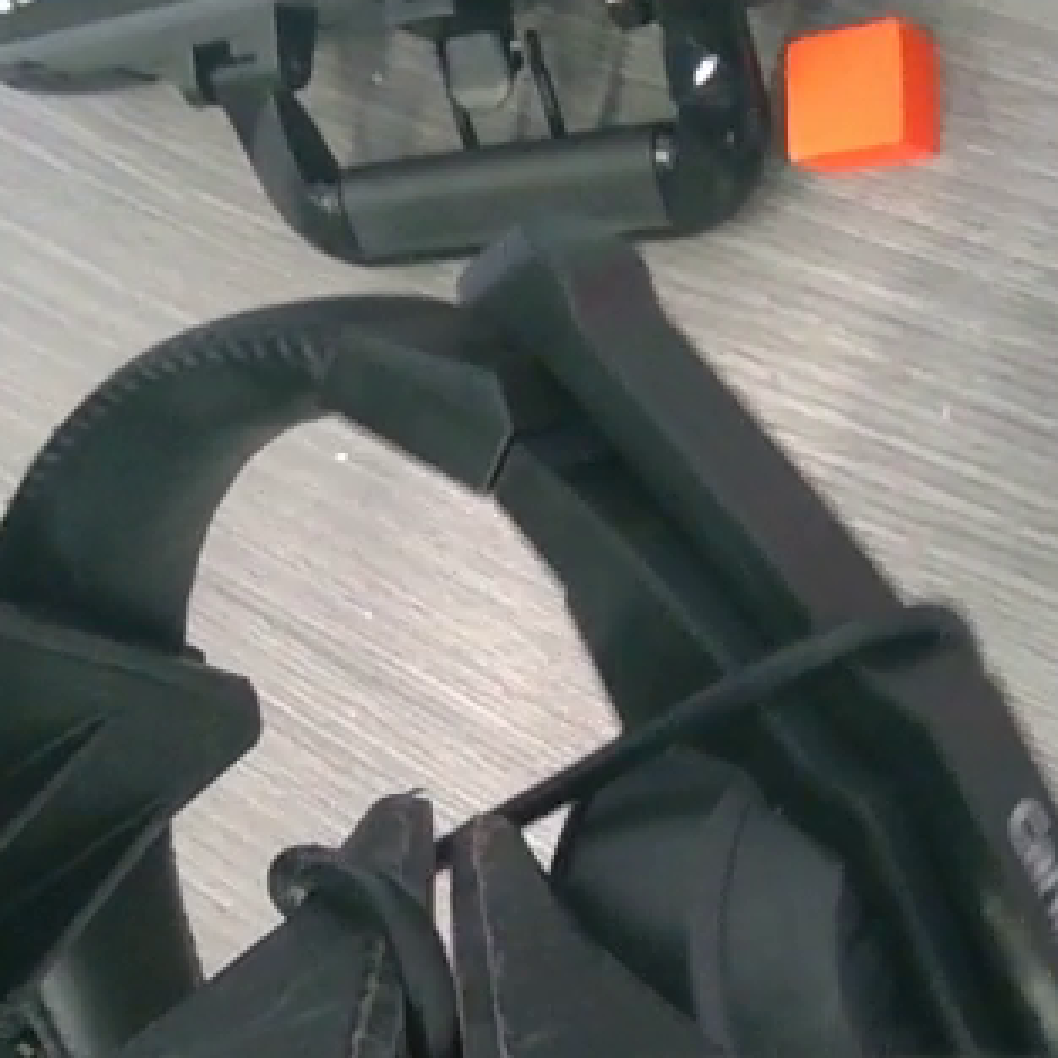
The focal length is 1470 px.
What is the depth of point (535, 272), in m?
0.148
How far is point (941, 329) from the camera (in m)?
0.325
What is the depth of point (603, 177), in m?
0.336
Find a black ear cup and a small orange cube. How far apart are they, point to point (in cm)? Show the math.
Black ear cup: at (704, 890), depth ≈ 13.9 cm
Small orange cube: at (853, 86), depth ≈ 30.3 cm
Difference in the image plane ≈ 15.4 cm
Depth difference = 30.3 - 13.9 = 16.4 cm
Distance = √(difference in the image plane² + depth difference²) = √(15.4² + 16.4²) = 22.5 cm
